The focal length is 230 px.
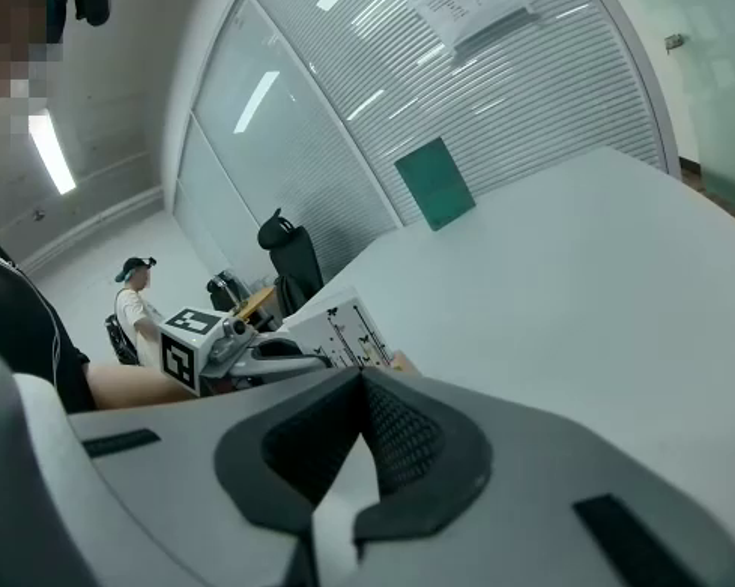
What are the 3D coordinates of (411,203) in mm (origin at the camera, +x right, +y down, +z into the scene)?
(195, -396, 939)

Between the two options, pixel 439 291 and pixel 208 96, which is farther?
pixel 208 96

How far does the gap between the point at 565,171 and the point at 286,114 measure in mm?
1274

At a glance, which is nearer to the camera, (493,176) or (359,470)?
(359,470)

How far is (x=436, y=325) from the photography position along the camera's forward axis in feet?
1.120

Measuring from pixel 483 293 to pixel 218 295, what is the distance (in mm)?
3746

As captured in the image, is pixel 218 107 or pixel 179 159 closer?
pixel 218 107

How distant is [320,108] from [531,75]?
88.2 cm

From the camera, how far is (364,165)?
91.6cm

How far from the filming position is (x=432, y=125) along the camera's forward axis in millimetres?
686

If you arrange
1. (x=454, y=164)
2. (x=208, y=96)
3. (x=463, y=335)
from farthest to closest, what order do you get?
(x=208, y=96)
(x=454, y=164)
(x=463, y=335)

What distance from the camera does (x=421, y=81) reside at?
0.594 metres

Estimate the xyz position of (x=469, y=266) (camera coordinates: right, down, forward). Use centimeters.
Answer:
(19.8, -4.9, 41.5)

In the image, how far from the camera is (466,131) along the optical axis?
643mm

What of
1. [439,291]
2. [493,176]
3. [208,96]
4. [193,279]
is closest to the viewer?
[439,291]

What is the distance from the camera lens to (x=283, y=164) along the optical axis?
1166mm

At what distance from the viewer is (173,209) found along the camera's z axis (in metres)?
2.743

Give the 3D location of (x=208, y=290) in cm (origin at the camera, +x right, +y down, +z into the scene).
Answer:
(-259.9, 1.7, 327.9)

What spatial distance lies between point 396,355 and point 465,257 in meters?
0.321

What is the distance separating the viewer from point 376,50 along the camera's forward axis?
56.9cm

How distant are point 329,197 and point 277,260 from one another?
502 mm

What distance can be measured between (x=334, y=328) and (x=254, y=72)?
1532 mm

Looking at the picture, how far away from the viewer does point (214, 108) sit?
114.5 centimetres
